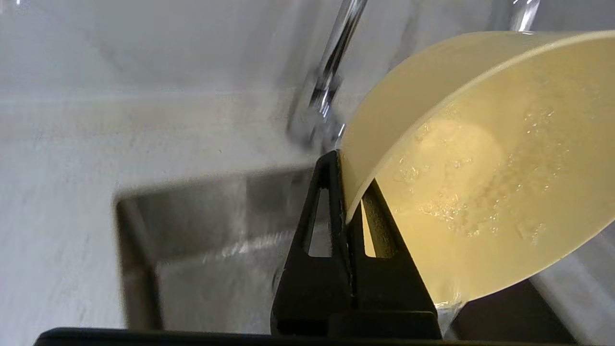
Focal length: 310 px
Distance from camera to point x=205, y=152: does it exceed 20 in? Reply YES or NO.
NO.
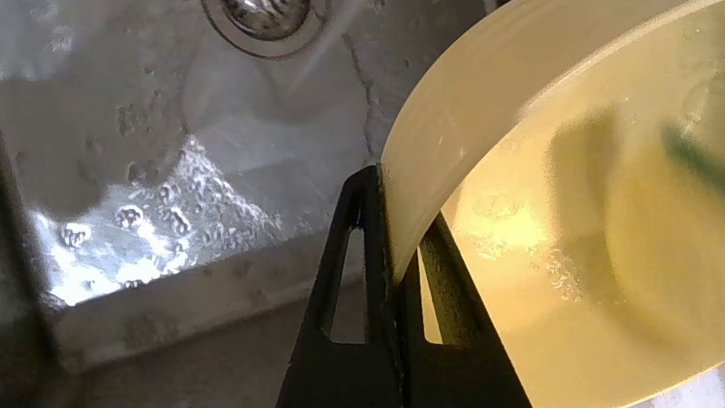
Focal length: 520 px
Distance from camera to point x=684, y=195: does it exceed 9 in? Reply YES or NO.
NO.
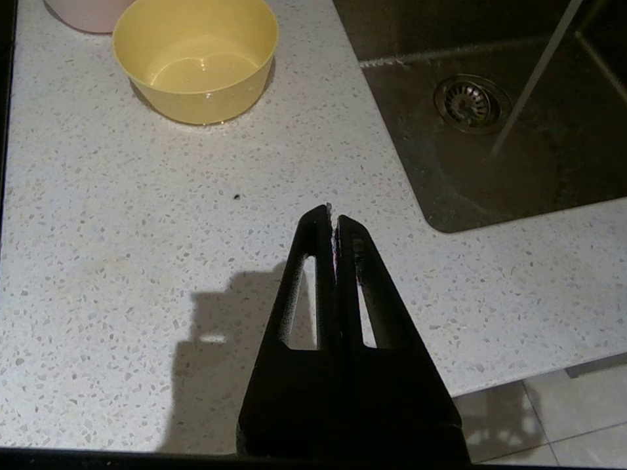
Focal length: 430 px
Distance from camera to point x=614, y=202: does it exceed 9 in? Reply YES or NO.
YES.
